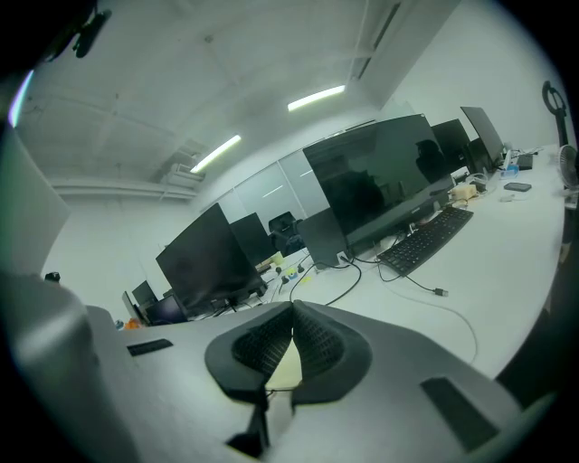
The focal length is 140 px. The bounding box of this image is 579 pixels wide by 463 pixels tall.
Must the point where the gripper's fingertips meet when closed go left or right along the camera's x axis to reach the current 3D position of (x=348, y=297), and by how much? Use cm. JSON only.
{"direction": "right", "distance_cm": 17.8}

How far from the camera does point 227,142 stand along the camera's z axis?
228.3 centimetres

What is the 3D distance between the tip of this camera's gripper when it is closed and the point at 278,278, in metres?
0.752

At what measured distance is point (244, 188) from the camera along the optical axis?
10.618ft

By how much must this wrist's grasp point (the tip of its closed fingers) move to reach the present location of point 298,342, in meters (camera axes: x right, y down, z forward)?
(0.013, 0.035, -0.014)

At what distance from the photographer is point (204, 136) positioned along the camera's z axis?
8.222 feet

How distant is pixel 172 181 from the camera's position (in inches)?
99.78

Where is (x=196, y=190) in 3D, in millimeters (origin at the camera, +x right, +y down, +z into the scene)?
(-2718, -1196, 3389)

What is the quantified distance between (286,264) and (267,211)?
2375mm

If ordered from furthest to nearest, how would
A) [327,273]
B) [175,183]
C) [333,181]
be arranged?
[175,183], [327,273], [333,181]

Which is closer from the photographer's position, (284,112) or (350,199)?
(350,199)

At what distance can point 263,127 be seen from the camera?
2954mm

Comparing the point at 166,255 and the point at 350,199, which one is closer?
the point at 350,199

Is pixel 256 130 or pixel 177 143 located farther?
pixel 256 130

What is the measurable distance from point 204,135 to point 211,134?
156 millimetres

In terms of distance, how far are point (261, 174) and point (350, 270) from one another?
3216 mm

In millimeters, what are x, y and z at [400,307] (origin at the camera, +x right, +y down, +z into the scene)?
(247, 173, 240)

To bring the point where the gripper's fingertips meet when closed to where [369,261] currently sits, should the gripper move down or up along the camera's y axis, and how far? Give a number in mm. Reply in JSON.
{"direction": "down", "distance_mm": 63}

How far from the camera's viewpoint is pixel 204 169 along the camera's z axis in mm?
3262

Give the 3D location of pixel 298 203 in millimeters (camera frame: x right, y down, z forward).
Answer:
(150, -653, 3140)

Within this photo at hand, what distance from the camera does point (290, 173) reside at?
3.071m

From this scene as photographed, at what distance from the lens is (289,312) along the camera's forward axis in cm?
9.6

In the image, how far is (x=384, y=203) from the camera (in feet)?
1.405

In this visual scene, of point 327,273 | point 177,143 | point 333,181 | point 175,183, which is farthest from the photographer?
point 175,183

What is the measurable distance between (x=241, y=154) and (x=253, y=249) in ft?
10.310

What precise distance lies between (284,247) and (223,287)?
3.614 feet

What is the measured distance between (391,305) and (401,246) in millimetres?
234
